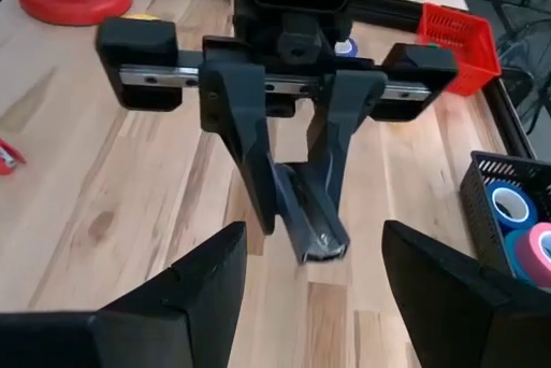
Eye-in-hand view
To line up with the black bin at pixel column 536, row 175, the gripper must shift right.
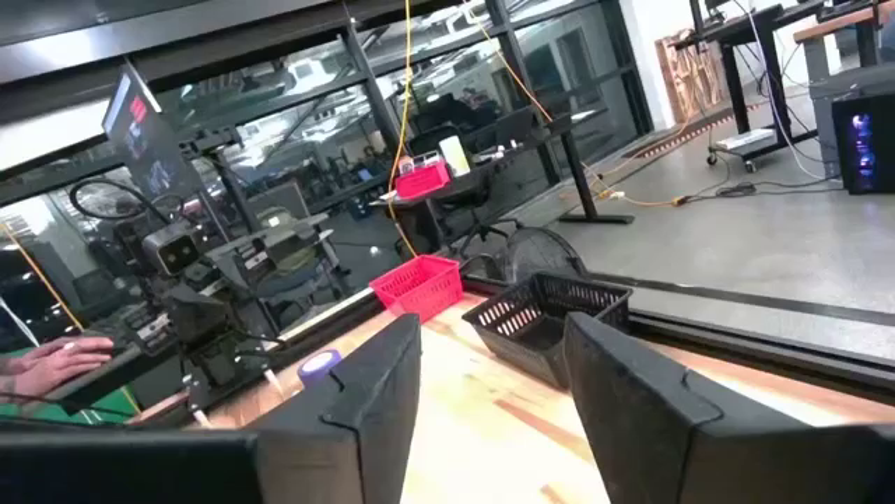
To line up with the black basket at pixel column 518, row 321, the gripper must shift right.
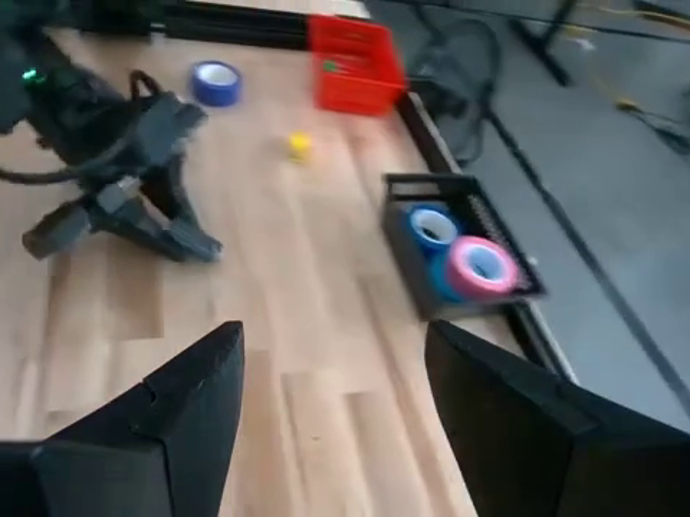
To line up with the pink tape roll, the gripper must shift right.
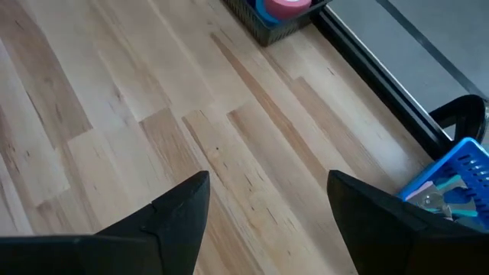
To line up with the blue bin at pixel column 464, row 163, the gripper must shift right.
